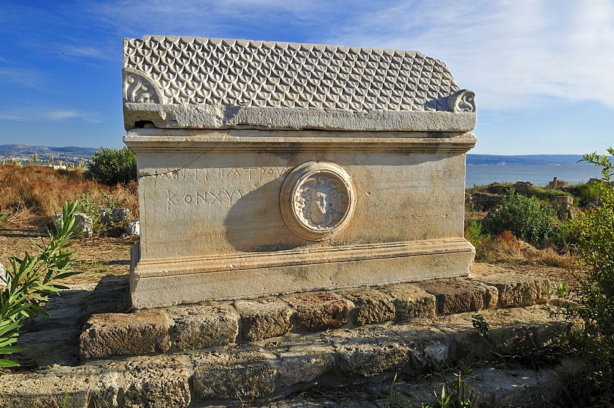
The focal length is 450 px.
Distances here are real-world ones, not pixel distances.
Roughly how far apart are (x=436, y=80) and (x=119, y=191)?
831 centimetres

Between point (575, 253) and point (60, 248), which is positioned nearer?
point (60, 248)

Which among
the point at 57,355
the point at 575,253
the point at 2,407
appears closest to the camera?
the point at 2,407

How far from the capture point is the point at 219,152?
310 centimetres

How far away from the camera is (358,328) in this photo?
3146 mm

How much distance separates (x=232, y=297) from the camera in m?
3.16

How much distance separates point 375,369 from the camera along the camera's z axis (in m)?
2.81

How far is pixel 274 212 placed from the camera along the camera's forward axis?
3270 millimetres

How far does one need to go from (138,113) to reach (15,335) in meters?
1.45

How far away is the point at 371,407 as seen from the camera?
256cm

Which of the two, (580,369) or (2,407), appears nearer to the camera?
(2,407)

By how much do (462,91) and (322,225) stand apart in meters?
1.59

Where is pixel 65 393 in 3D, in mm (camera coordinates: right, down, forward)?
(-1219, 957, 2286)

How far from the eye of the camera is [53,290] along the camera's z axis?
248cm

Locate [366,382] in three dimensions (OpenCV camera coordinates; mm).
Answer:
(377, 1125, 2841)

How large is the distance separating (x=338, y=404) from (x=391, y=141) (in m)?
1.89

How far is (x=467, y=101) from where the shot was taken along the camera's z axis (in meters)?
3.67

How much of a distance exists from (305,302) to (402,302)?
28.1 inches

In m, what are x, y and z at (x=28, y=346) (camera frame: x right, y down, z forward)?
(-1.76, 0.90, 2.85)

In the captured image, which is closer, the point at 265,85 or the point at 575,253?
the point at 265,85

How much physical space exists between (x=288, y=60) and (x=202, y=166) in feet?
3.47

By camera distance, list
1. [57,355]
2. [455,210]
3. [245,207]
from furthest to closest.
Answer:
[455,210], [245,207], [57,355]

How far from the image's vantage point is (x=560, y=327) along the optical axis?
332cm
